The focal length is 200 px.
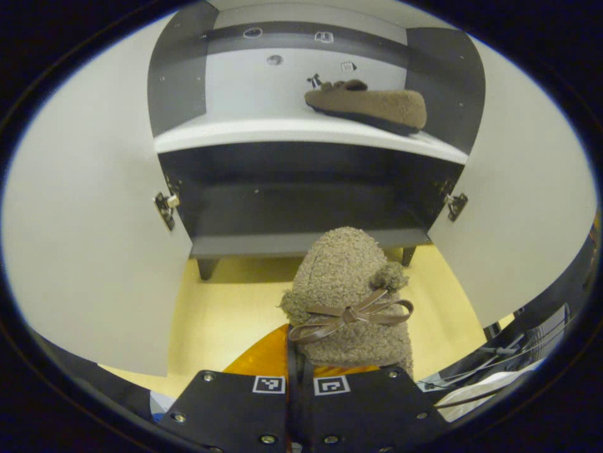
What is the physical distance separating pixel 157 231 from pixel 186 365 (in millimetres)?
230

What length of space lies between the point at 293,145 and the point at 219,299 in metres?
0.35

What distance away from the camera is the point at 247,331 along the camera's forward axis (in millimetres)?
252

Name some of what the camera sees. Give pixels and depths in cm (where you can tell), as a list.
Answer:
- open shoe cabinet [306,135]
- fuzzy brown shoe [347,302]
- yellow floor [231,308]: 28.3 cm

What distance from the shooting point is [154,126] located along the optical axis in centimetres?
18.1

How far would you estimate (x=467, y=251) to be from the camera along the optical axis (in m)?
0.21

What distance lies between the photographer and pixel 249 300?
297 mm

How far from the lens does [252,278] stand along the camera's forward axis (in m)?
0.33

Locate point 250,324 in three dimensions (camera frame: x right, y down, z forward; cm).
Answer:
(-7.6, 16.7, 26.2)

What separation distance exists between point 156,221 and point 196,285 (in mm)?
178

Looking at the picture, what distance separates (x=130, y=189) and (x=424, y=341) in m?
0.44

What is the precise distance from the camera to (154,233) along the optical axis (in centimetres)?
18.9

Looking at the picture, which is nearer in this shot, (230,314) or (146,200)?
(146,200)

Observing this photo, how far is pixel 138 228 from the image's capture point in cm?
15.9

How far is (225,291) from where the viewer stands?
1.012 ft

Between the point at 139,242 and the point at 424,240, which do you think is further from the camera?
the point at 424,240

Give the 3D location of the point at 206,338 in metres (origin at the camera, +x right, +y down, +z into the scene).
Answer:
(-0.143, 0.193, 0.235)

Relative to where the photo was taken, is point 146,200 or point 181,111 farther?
point 181,111
